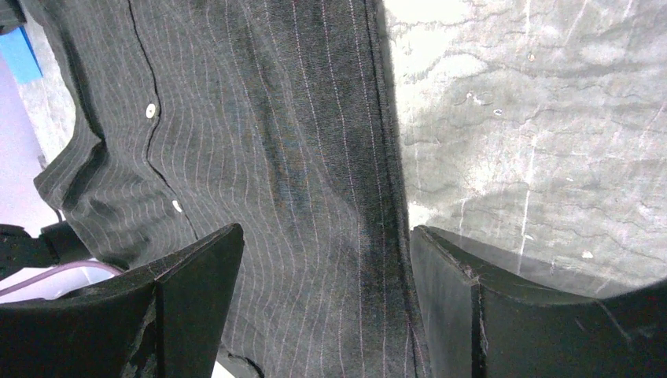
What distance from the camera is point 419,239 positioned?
12.8 centimetres

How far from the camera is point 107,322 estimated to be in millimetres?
63

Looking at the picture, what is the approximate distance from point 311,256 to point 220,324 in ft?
0.284

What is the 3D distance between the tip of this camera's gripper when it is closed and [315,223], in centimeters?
4.3

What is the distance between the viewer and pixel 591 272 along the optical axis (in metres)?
0.114

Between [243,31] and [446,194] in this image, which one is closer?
[446,194]

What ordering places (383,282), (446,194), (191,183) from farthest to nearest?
(191,183), (383,282), (446,194)

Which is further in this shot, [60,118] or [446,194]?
[60,118]

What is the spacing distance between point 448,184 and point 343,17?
79mm

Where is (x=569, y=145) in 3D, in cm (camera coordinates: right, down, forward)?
(7.2, -1.3, 10.7)

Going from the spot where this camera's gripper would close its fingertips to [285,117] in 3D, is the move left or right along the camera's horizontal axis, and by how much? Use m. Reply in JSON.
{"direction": "left", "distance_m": 0.023}

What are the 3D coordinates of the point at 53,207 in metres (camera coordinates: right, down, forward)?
(-0.305, 0.021, 0.359)

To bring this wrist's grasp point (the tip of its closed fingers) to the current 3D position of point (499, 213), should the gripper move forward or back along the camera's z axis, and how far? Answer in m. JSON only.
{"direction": "back", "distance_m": 0.022}

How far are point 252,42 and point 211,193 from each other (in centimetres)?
10.6

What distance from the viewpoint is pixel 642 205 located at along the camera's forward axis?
10.0 cm

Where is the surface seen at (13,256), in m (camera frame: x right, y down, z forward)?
(-0.380, 0.080, 0.394)

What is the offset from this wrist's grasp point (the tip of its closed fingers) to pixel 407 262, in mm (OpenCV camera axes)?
(38, 17, 12)

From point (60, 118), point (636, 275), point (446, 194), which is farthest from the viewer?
point (60, 118)

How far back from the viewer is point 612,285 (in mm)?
111

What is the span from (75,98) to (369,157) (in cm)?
38.6

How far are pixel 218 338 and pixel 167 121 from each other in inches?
7.54

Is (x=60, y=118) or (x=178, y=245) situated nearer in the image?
(x=178, y=245)

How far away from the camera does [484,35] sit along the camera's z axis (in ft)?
0.366

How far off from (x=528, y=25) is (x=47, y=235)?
54.8 cm

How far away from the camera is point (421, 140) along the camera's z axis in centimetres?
13.8

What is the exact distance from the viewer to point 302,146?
18.3cm

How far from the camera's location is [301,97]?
15.1 cm
